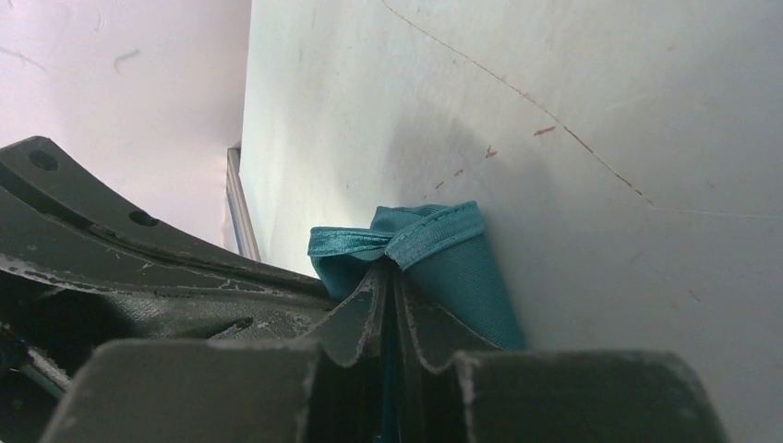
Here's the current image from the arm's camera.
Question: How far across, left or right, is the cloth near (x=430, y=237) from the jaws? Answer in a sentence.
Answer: The TCP must translate sideways to align with the cloth near (x=430, y=237), by 1.2 centimeters right.

